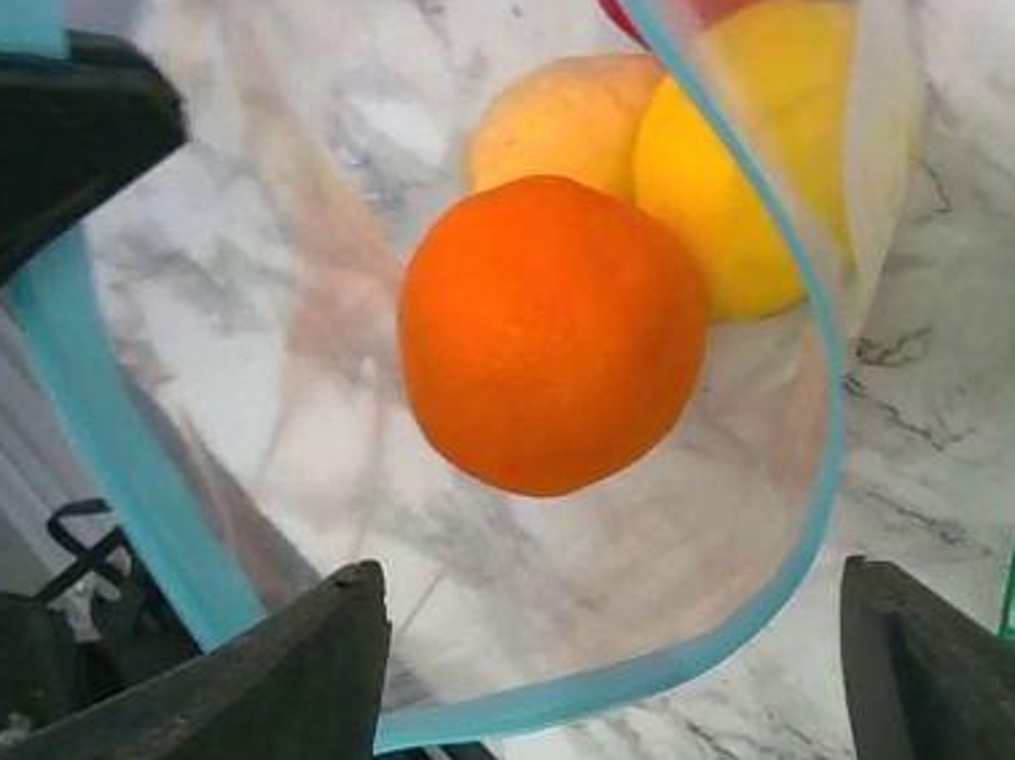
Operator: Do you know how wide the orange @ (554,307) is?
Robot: 7.1 cm
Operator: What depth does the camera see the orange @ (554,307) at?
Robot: 22.4 cm
